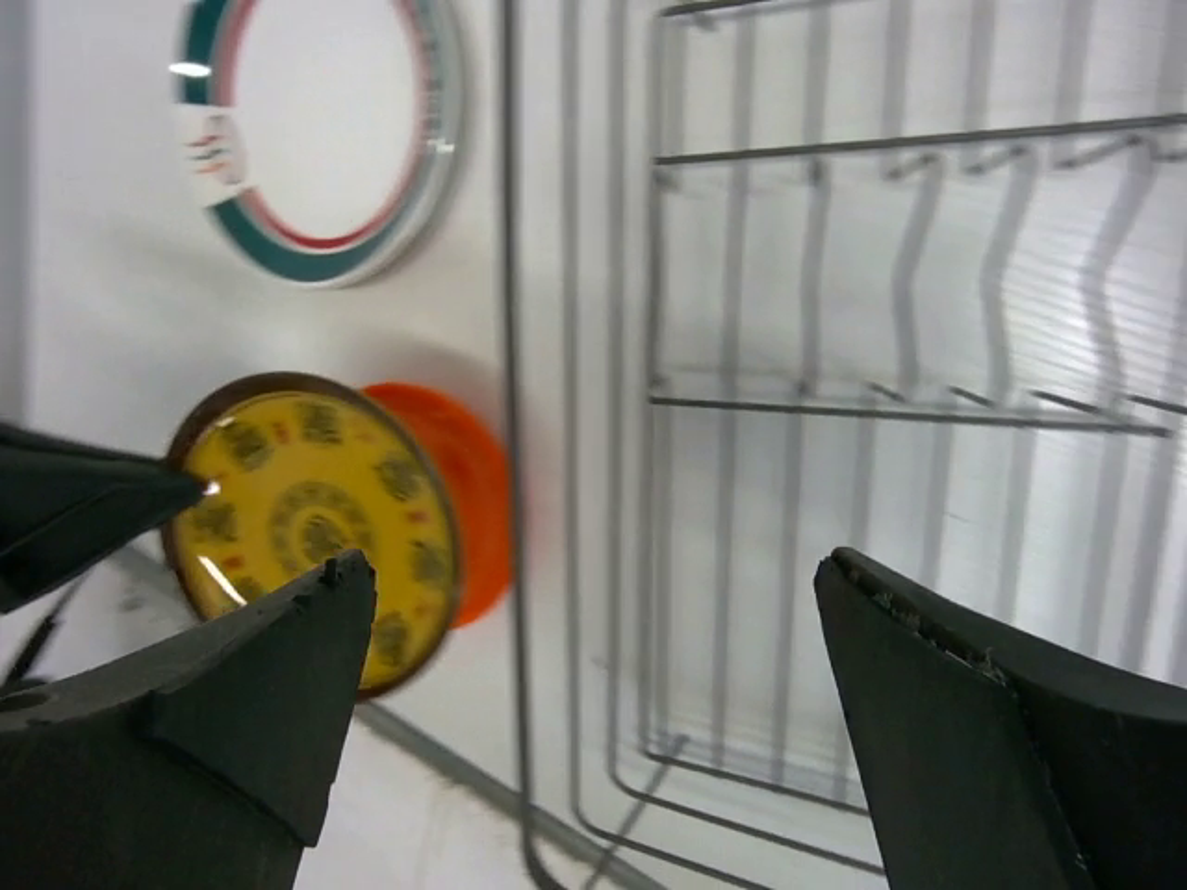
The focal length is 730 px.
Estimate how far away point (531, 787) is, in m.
0.45
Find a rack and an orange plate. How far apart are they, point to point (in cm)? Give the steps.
Rack: at (876, 314), depth ~ 31.2 cm
Orange plate: at (468, 455), depth ~ 40.2 cm
Gap across the image ~ 20.0 cm
Depth gap = 40.2 - 31.2 = 9.0 cm
Total distance = sqrt(gap across the image**2 + depth gap**2) = sqrt(20.0**2 + 9.0**2) = 21.9 cm
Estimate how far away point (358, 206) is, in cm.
41.1
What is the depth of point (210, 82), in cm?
44.6
